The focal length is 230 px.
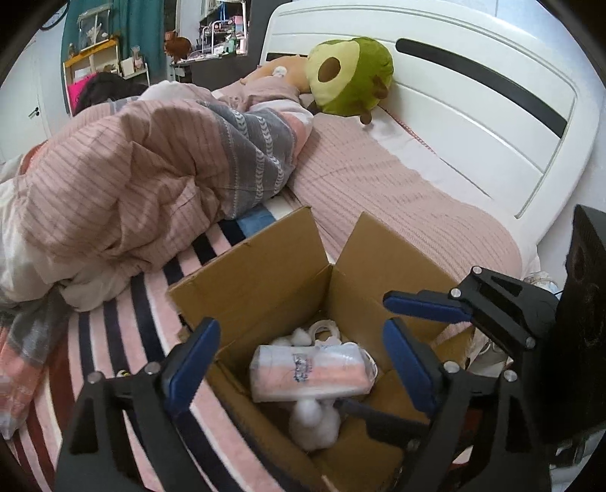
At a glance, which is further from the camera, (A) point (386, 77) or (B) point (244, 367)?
(A) point (386, 77)

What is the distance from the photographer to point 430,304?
12.5 centimetres

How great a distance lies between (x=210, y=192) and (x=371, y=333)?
0.349m

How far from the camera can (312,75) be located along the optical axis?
0.525 metres

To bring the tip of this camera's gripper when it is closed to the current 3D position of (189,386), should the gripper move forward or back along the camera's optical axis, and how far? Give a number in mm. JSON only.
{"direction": "back", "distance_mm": 58}

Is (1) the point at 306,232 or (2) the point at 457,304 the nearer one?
(2) the point at 457,304

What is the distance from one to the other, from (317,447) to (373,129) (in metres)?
0.639

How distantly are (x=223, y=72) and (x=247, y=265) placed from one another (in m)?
1.327

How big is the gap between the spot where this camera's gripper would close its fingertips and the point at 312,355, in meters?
0.102

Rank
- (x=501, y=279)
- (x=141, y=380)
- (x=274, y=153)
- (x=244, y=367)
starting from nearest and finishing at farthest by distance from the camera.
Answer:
1. (x=141, y=380)
2. (x=501, y=279)
3. (x=244, y=367)
4. (x=274, y=153)

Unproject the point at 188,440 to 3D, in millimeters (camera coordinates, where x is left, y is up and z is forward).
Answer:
(139, -226, 190)

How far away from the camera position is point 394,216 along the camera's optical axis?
34.9 centimetres

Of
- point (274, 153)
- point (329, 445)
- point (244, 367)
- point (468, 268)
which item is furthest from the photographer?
point (274, 153)

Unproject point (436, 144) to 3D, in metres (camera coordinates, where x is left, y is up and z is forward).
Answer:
(-0.369, 0.306, 0.507)

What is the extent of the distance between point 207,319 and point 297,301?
0.139 meters

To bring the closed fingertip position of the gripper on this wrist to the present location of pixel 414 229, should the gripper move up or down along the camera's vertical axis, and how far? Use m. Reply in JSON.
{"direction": "up", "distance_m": 0.076}

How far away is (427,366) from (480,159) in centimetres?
60.0

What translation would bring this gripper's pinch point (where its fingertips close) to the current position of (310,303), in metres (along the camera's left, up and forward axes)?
(-0.010, -0.021, 0.138)

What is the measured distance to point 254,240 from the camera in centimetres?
18.6

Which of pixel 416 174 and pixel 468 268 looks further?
pixel 416 174

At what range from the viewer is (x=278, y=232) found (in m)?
0.200

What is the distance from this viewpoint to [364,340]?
270mm

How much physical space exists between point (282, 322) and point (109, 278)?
1.004ft

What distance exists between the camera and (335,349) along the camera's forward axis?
209 mm

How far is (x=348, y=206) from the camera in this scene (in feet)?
1.235

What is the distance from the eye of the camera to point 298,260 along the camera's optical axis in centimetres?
21.8

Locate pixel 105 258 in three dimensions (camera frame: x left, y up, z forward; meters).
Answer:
(0.313, -0.004, 0.272)
